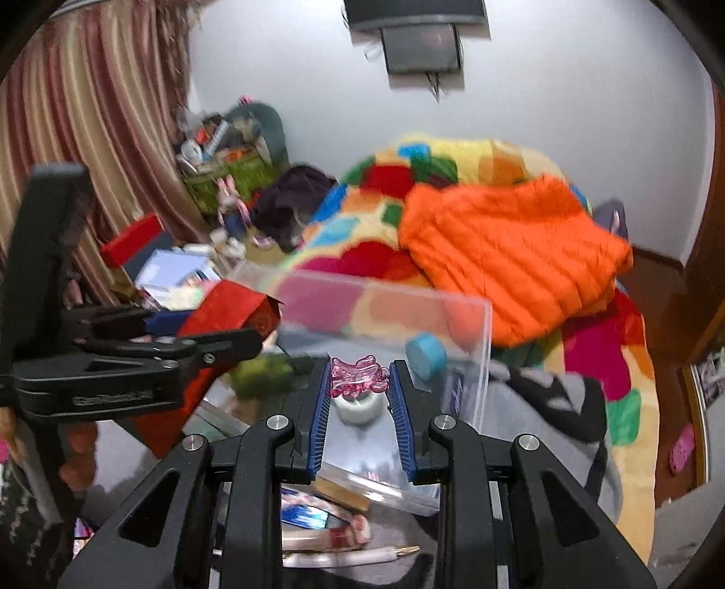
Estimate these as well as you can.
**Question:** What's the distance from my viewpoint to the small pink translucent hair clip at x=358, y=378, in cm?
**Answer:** 12 centimetres

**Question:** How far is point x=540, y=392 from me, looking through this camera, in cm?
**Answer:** 19 centimetres

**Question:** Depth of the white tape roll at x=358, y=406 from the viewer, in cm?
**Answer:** 20 centimetres

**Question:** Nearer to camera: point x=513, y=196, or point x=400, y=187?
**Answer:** point x=513, y=196

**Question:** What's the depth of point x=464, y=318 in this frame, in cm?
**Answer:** 22 centimetres

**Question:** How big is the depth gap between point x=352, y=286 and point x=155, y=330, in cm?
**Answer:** 10 centimetres

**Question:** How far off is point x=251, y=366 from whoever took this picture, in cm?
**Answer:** 24 centimetres

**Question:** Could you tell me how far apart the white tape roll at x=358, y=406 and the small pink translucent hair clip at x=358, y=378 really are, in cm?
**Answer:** 9 centimetres

